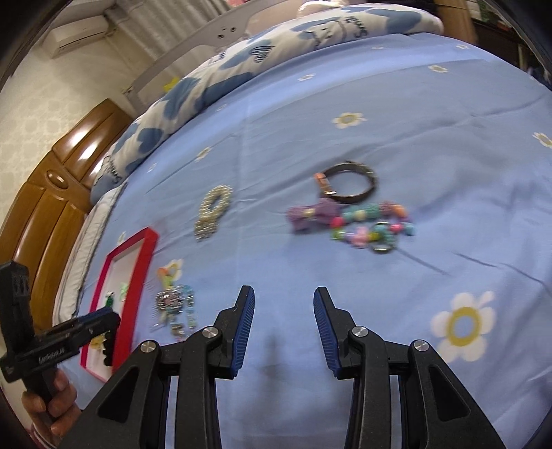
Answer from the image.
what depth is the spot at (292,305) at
I'd estimate 7 in.
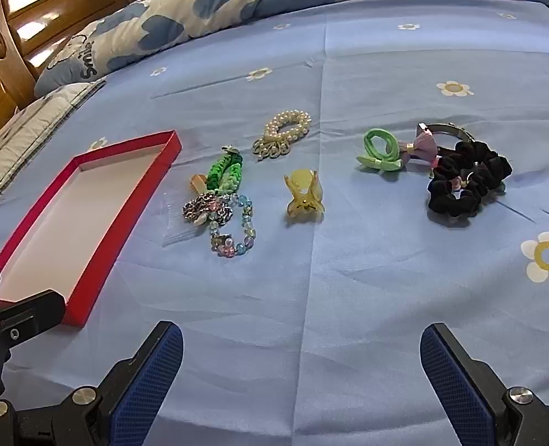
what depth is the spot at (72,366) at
I'd estimate 9 in.
